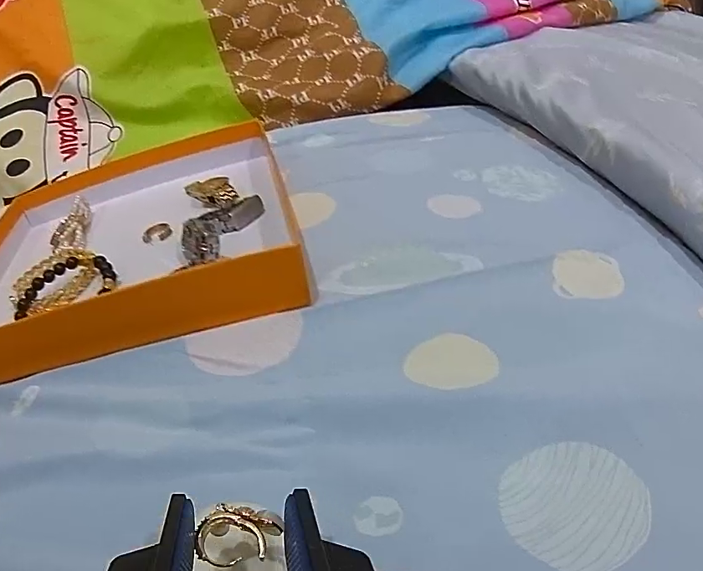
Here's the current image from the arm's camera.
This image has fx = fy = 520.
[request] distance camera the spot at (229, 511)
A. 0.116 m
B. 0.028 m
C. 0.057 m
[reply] A. 0.116 m
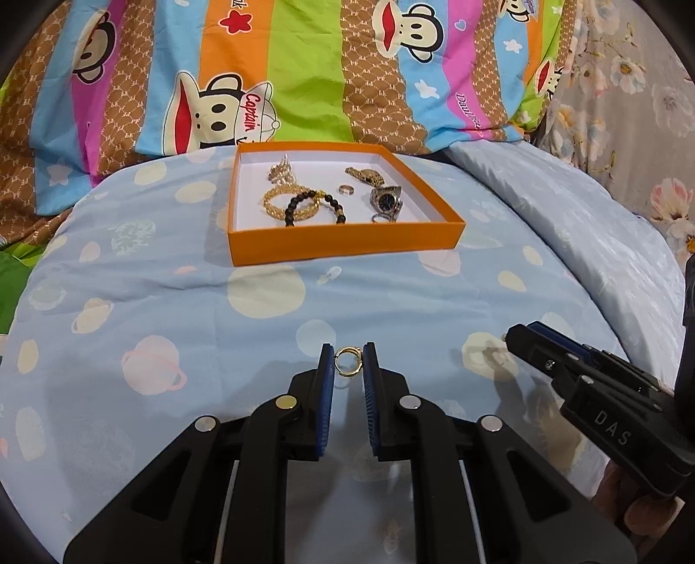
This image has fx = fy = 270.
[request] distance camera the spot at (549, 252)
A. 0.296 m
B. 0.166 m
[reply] A. 0.296 m
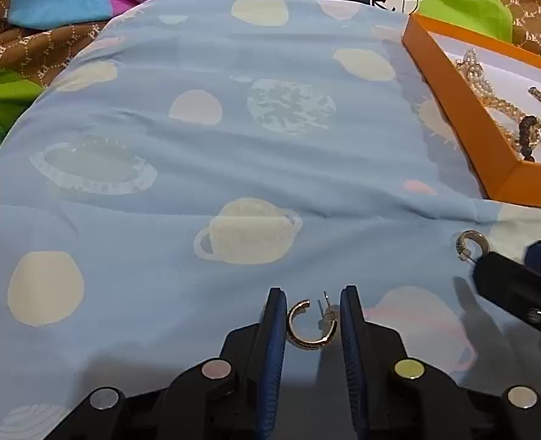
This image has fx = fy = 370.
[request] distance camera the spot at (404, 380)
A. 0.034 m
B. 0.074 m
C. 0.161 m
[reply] B. 0.074 m
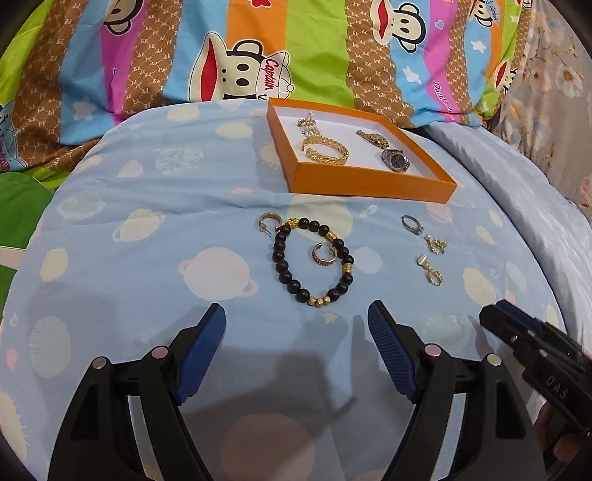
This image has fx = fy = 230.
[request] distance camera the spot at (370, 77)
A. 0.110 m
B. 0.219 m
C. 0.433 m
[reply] C. 0.433 m
